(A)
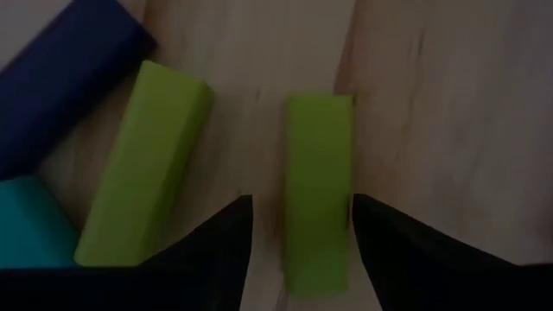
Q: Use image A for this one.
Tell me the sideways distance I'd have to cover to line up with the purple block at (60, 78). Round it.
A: Something like 8 centimeters to the left.
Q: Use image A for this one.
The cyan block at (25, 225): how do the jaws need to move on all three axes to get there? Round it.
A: 10 centimeters to the left, 0 centimeters down and 1 centimeter back, relative to the hand.
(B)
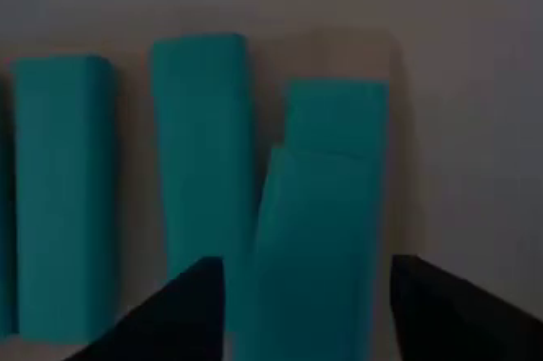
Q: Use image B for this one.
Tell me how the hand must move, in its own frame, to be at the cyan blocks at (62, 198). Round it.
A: 6 centimeters to the left, 1 centimeter up and 3 centimeters forward, gripper frame.
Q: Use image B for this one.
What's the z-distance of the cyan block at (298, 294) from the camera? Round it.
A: Looks like 12 centimeters.
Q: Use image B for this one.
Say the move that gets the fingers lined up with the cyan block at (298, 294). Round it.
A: 0 centimeters to the left and 1 centimeter down, roughly.
